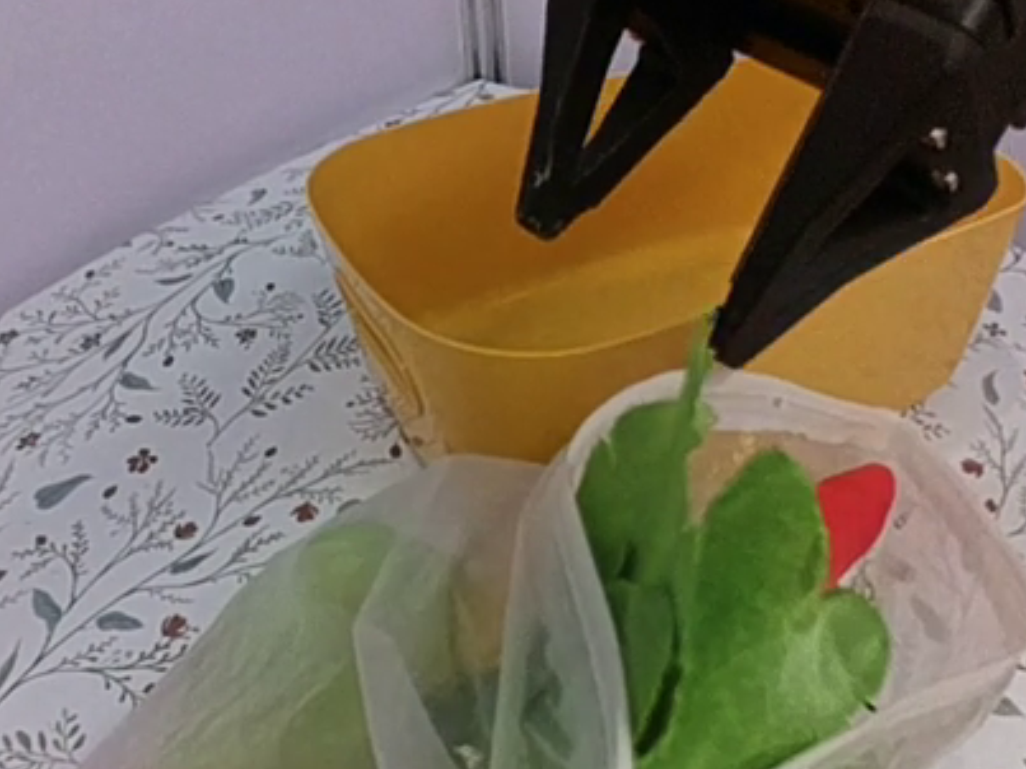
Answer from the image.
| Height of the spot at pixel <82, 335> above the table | 0.0 inches |
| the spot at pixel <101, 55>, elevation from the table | 5.3 inches |
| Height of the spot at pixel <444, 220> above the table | 2.5 inches |
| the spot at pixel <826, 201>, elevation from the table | 7.9 inches |
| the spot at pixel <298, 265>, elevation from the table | 0.0 inches |
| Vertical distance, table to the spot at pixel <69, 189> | 2.0 inches |
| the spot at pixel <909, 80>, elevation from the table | 8.8 inches |
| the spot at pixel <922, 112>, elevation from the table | 8.7 inches |
